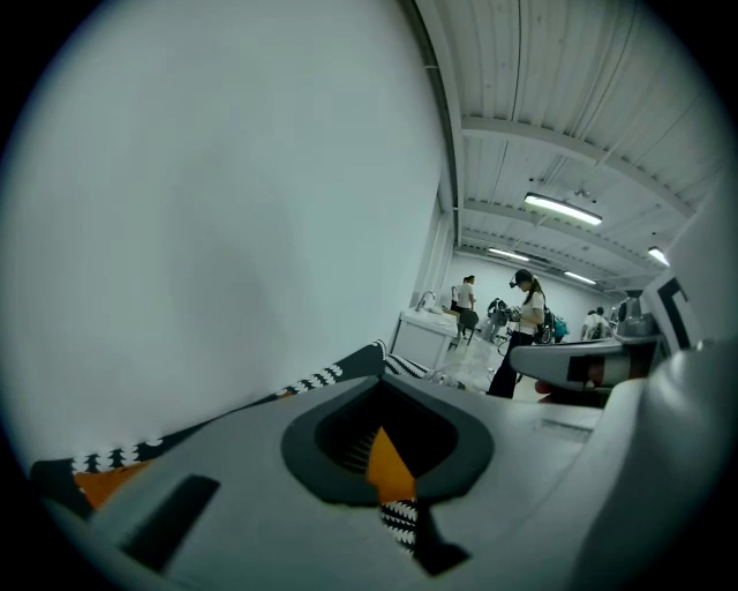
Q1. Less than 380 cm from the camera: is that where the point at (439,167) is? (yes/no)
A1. Yes.

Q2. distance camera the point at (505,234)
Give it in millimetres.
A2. 3391

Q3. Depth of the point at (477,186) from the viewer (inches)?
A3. 88.7

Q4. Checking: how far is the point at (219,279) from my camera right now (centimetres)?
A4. 29.0

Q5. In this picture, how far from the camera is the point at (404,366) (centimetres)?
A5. 108.5

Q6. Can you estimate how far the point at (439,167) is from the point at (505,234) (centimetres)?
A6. 300.2

